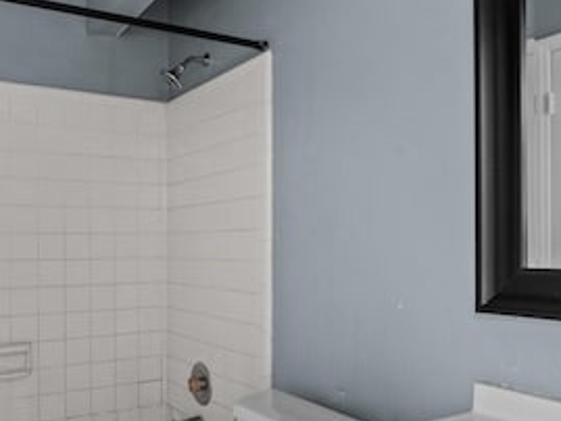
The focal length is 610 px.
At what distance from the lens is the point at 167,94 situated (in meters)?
2.83

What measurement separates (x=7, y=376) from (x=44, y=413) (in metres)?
0.23

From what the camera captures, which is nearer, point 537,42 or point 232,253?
point 537,42

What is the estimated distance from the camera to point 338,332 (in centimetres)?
182

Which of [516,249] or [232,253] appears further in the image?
[232,253]

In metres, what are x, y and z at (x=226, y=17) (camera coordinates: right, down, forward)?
(-0.22, -0.73, 2.46)

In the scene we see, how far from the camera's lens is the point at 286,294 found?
2030 millimetres

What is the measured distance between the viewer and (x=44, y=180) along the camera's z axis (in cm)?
248

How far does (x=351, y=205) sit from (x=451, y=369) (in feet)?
1.79

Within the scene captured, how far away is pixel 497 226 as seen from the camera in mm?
1402

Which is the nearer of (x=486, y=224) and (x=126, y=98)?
(x=486, y=224)

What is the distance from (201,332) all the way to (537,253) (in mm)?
1458

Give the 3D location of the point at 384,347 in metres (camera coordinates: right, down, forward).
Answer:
(0.27, 0.37, 1.68)

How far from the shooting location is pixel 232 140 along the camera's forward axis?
235 centimetres

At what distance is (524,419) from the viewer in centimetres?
131

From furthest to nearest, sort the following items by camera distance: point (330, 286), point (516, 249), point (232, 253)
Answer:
point (232, 253) > point (330, 286) > point (516, 249)

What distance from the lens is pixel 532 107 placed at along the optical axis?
54.7 inches

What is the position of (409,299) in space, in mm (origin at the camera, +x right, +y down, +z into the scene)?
(322, 234, 1612)

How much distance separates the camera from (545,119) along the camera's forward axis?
137cm

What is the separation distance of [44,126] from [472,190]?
1.77m

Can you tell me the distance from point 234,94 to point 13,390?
146cm

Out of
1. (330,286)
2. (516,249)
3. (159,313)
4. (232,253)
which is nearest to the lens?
(516,249)

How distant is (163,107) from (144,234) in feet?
1.93
